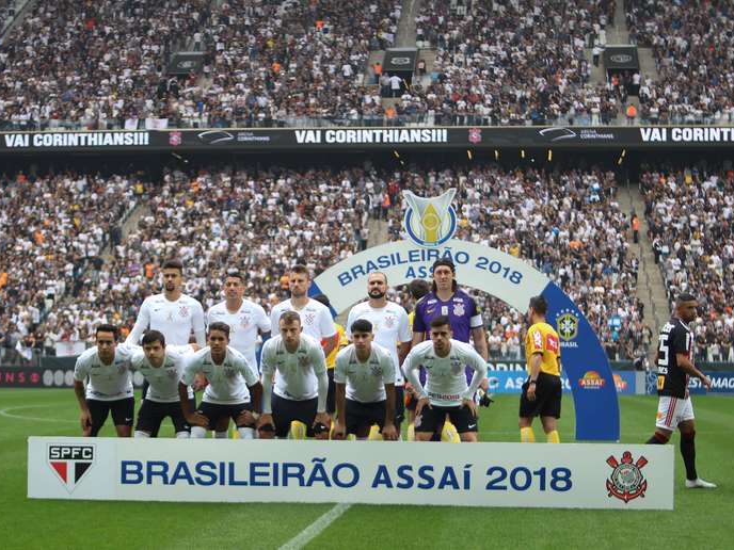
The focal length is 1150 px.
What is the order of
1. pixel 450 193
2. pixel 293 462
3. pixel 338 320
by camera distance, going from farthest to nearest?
pixel 338 320
pixel 450 193
pixel 293 462

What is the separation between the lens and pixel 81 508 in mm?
10370

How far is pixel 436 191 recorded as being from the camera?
42935 millimetres

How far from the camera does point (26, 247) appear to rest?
137ft

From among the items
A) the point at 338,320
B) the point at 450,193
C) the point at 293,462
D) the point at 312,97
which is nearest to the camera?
the point at 293,462

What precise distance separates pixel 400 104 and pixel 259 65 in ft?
21.1

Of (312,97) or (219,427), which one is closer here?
(219,427)

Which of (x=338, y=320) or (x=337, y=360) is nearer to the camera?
(x=337, y=360)

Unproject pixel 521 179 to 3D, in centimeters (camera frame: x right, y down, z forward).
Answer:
(569, -353, 4259)

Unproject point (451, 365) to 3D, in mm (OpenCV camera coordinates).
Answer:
(843, 896, 11460)

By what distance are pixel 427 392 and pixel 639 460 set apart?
2422 mm

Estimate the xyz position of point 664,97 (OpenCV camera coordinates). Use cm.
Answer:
(1124, -672, 4361)

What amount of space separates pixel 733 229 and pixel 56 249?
23754 millimetres

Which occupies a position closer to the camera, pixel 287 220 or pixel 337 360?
pixel 337 360

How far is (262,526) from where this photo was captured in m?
9.43

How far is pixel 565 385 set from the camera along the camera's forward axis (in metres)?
30.5

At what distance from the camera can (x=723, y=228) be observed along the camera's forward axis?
39.3 metres

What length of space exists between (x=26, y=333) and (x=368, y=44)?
1879 centimetres

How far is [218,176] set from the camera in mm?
45380

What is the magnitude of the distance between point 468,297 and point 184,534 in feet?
17.1

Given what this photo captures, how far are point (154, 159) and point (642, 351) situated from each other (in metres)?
22.2

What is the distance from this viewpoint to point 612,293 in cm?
3618

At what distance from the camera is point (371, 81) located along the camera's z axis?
46.3 meters
